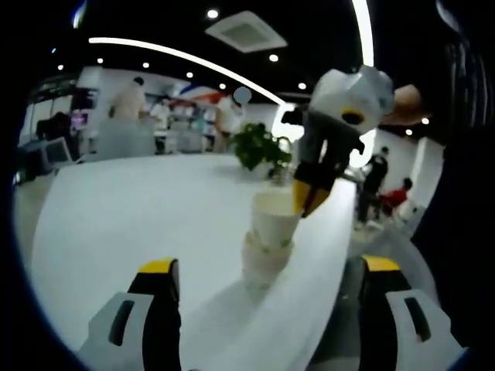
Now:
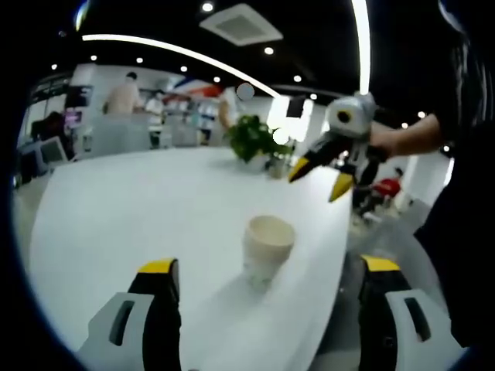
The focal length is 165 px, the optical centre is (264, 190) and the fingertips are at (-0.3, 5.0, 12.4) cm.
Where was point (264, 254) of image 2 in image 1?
[264, 258]
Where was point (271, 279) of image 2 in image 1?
[270, 283]
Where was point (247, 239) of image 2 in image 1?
[248, 244]
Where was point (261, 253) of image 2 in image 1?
[261, 257]
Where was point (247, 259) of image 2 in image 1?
[246, 264]
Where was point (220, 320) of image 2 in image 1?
[219, 322]
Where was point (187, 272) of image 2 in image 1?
[187, 275]
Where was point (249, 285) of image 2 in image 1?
[248, 290]
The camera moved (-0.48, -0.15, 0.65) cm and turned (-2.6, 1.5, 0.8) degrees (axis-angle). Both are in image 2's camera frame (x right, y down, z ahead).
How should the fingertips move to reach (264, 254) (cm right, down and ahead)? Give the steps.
Match in image 1: (264, 258)
Lens distortion: small
Corrected for the turn = (264, 258) rotated by (2.6, -1.5, -0.8) degrees = (261, 249)
Shift in y = 249 - 254 = -5 px, too small to triangulate
Depth by eye ≈ 20.1 cm
Right of the camera ≈ 0.0 cm
Down from the camera ≈ 8.3 cm
From the fingertips = (right, down, depth) - fingertips = (0.0, 8.3, 20.1) - (-0.3, 5.0, 12.4) = (0.3, 3.3, 7.7) cm
Between the fingers? no
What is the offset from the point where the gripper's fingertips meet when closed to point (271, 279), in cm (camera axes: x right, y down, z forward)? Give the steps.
Match in image 1: (270, 283)
Lens distortion: too large to triangulate
Depth by eye ≈ 23.6 cm
Right of the camera ≈ 1.1 cm
Down from the camera ≈ 14.2 cm
From the fingertips = (right, down, depth) - fingertips = (1.1, 14.2, 23.6) - (-0.3, 5.0, 12.4) = (1.4, 9.2, 11.2) cm
Between the fingers? no
